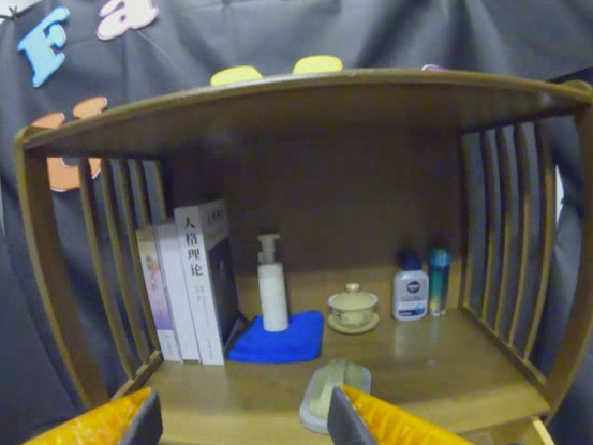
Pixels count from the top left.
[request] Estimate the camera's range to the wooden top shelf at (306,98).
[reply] 300 millimeters.
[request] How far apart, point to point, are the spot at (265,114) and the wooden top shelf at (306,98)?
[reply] 64 millimeters.
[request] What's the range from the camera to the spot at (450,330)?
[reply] 517 millimeters.
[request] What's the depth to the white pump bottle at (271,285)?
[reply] 561 millimeters.
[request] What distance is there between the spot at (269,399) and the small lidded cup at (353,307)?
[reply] 222 millimeters.
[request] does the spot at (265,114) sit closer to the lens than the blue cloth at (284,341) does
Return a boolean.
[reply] True
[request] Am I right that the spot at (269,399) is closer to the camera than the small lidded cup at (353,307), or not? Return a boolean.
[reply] True
